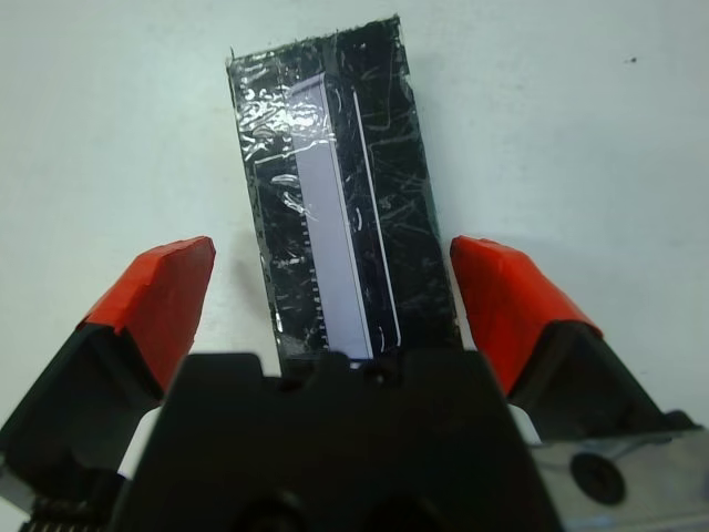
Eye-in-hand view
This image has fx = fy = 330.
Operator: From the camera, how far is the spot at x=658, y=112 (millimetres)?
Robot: The spot at x=658, y=112 appears at a camera distance of 109mm.
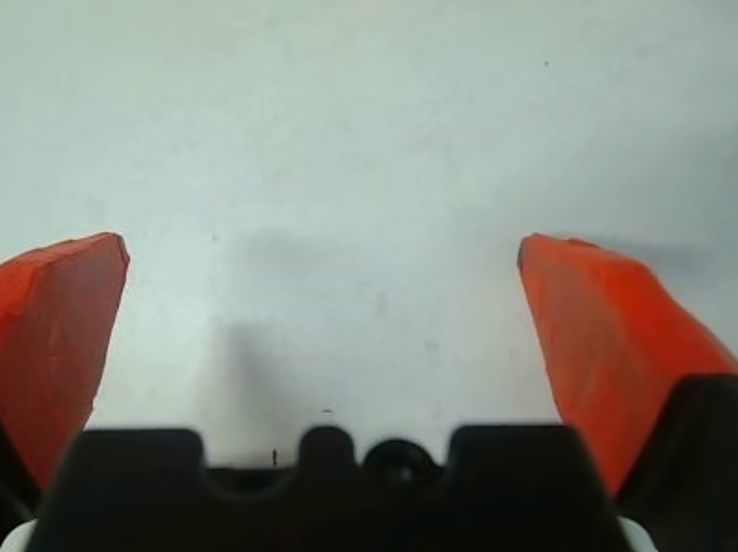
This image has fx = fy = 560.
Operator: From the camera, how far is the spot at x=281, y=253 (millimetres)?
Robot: The spot at x=281, y=253 appears at a camera distance of 123mm.
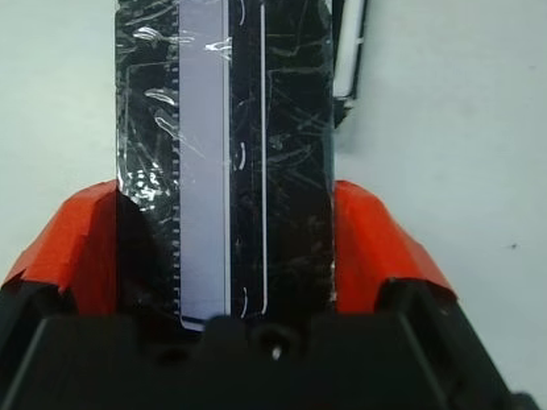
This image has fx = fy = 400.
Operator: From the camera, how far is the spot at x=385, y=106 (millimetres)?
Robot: The spot at x=385, y=106 appears at a camera distance of 190mm.
